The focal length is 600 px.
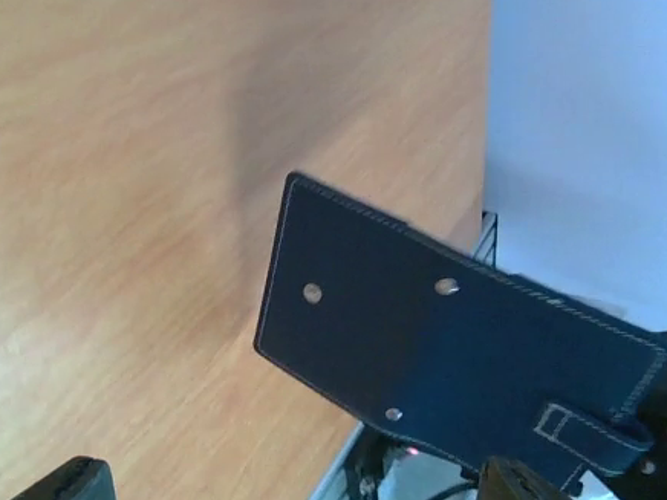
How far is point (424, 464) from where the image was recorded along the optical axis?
652mm

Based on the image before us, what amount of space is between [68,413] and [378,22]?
0.969ft

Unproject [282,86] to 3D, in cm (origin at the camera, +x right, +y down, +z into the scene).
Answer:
(-2.6, -8.2, 30.4)

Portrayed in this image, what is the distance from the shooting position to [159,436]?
10.42 inches

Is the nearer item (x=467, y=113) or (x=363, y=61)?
(x=363, y=61)

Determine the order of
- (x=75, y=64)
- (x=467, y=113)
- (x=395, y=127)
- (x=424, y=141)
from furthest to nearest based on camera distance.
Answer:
1. (x=467, y=113)
2. (x=424, y=141)
3. (x=395, y=127)
4. (x=75, y=64)

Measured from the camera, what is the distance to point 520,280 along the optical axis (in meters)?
0.21

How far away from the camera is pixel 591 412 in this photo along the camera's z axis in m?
0.22

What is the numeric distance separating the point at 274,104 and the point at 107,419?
16.9 centimetres

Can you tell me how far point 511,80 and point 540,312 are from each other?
0.49m

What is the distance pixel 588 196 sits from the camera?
684 mm

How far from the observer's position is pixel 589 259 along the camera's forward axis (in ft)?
2.38

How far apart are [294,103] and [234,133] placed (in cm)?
5.3

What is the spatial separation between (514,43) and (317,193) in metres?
0.47

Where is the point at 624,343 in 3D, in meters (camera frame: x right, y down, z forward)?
(0.097, 0.031, 0.206)

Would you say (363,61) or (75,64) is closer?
(75,64)

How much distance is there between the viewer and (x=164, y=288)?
0.827ft

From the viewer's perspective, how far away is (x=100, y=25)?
0.20m

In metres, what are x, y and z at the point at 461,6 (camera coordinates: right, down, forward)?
(0.106, -0.202, 0.516)

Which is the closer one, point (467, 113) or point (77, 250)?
point (77, 250)

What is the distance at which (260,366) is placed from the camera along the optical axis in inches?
13.08

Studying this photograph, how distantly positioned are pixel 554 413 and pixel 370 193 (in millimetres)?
231

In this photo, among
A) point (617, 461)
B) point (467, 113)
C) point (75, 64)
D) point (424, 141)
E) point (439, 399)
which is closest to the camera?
point (75, 64)
